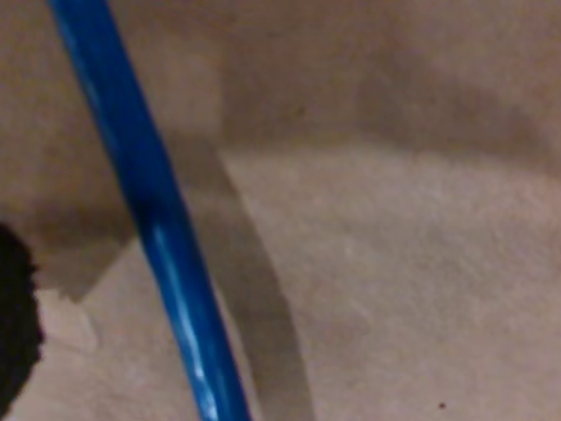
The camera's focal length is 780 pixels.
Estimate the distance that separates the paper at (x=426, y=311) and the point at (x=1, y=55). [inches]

Going straight from the paper at (x=426, y=311) to the point at (x=1, y=55) covers 3.4 inches.

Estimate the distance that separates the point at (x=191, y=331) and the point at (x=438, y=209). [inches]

Going straight from the point at (x=191, y=331) to the point at (x=438, y=209) covers 1.9 inches.

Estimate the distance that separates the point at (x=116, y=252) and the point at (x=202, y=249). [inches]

Going straight from the point at (x=116, y=252) to the point at (x=202, y=249) covers 0.6 inches.

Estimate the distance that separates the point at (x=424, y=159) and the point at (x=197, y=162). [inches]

Going straight from the point at (x=424, y=159) to the point at (x=197, y=162) covers 1.6 inches.

